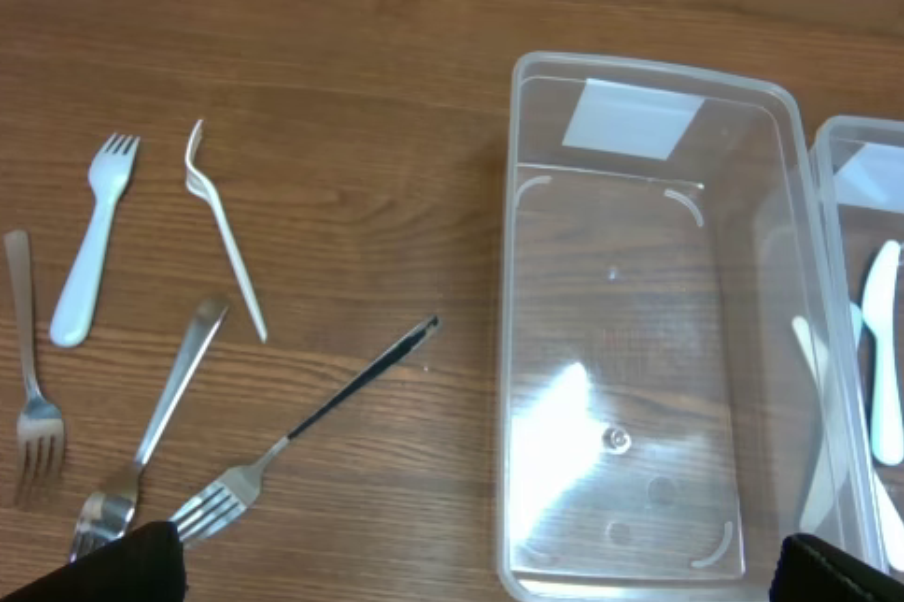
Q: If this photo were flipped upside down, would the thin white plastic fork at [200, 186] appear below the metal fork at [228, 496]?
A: yes
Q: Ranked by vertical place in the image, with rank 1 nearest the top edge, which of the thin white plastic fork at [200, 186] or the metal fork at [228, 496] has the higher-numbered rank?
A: the metal fork
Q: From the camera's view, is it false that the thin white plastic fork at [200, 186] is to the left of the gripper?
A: no
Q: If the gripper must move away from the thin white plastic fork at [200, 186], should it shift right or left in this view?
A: right
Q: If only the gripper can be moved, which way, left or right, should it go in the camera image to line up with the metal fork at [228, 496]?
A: left
